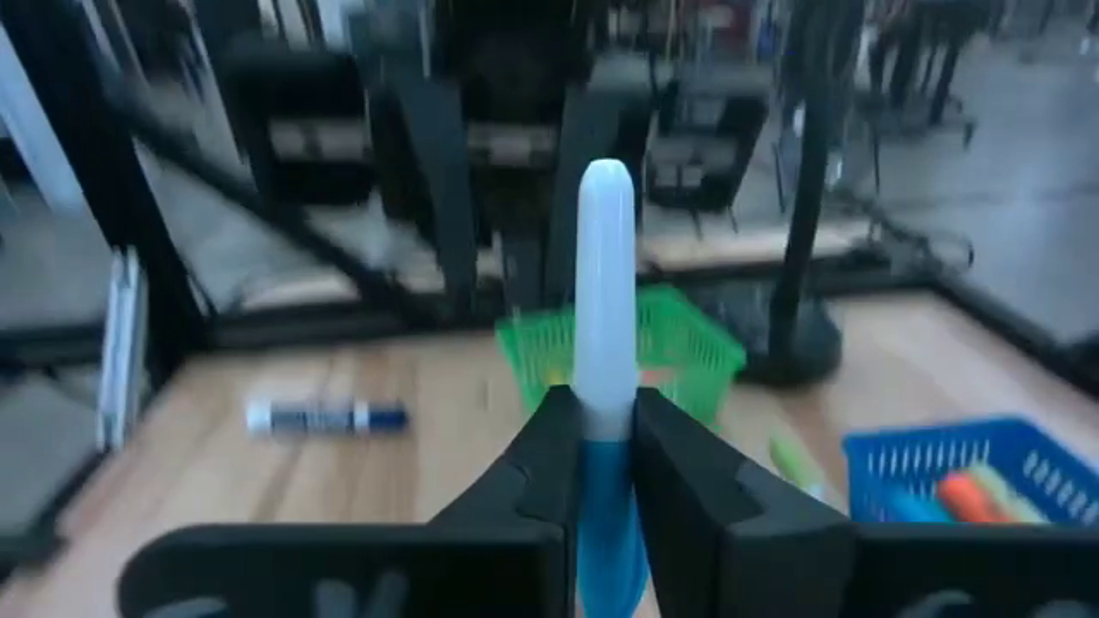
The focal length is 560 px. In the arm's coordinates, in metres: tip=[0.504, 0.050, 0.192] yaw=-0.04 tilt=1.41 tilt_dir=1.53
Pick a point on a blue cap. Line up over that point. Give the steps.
Blue cap: pixel (601, 445)
Going straight down, the gripper lands at: (604, 405)
Error right in the image ≈ -0.001 m
Error up in the image ≈ -0.016 m
Image right, in the arm's axes = (cos(yaw), sin(yaw)) = (cos(-0.04), sin(-0.04)) = (0.999, -0.040)
Image up, in the arm's axes = (-sin(yaw), cos(yaw)) = (0.040, 0.999)
Move = error right × image right + error up × image up = -0.001 × (0.999, -0.040) + (-0.016) × (0.040, 0.999) = (-0.002, -0.016) m
Target = tip + move = (0.504, 0.050) + (-0.002, -0.016) = (0.502, 0.034) m
Distance to move = √((-0.002)² + (-0.016)²) = 0.016 m
Lined up to begin with (within 0.02 m)? 0.016 < 0.02, so yes
